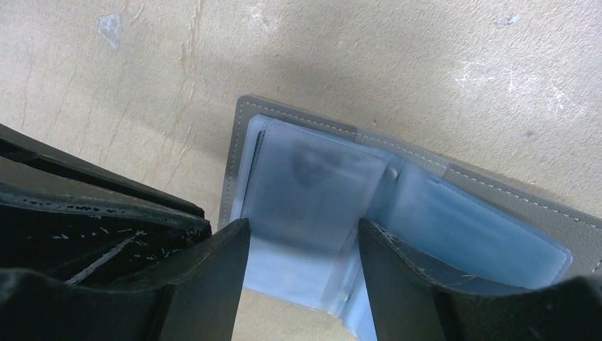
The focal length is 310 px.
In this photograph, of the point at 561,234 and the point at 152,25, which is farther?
the point at 152,25

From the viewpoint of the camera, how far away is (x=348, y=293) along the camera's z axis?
0.529 feet

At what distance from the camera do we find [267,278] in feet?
0.550

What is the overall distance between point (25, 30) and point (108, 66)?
0.200 feet

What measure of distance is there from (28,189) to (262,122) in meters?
0.093

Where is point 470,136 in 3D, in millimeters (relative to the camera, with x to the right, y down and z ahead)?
(69, -16, 129)

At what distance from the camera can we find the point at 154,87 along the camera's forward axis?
167mm

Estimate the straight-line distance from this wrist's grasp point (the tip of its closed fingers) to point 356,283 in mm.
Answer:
41

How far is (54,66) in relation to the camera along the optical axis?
183 mm

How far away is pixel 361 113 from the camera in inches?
5.46

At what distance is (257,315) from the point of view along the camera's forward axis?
0.195m

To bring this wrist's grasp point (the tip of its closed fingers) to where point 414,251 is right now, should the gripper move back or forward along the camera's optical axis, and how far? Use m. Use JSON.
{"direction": "back", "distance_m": 0.049}

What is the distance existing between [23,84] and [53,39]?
0.142 feet

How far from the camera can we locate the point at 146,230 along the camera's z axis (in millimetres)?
98

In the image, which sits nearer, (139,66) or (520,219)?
(520,219)

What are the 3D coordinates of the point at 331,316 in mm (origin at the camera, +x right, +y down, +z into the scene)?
(14, 82, 178)

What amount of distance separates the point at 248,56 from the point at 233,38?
0.037 feet

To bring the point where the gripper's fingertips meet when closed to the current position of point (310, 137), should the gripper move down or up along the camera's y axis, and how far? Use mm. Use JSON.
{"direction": "up", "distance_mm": 43}

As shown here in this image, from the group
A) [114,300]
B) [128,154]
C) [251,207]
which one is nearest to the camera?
[114,300]

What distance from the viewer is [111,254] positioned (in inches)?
3.59

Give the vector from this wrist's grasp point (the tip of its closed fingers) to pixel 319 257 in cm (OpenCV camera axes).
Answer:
(0.9, 1.6, 0.8)

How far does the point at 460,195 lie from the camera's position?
128 millimetres

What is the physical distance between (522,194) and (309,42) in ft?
0.368

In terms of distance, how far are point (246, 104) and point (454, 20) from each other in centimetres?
9.7

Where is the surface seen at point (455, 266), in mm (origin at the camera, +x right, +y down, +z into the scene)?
(62, 38, 128)

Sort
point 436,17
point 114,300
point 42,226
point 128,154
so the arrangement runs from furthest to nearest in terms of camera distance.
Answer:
point 128,154 → point 436,17 → point 42,226 → point 114,300
